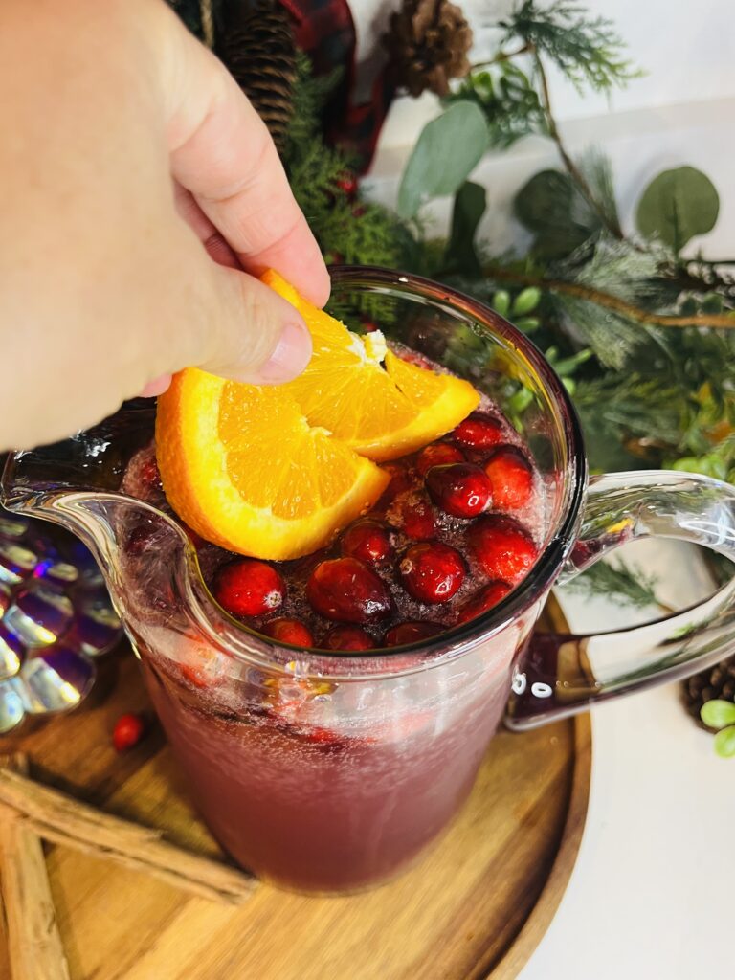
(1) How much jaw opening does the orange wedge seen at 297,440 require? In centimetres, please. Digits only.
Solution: 7.6
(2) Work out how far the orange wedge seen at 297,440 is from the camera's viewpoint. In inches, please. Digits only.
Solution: 12.8
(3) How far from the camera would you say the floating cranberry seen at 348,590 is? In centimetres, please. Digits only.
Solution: 30.0
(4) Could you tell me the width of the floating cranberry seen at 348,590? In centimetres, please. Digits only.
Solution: 1.4
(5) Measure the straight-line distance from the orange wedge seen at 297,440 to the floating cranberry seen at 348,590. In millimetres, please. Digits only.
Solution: 44
